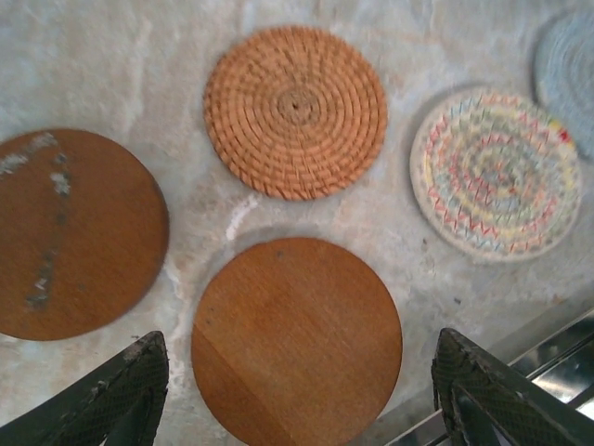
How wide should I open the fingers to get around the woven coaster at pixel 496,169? 10.6 cm
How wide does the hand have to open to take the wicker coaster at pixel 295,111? 10.7 cm
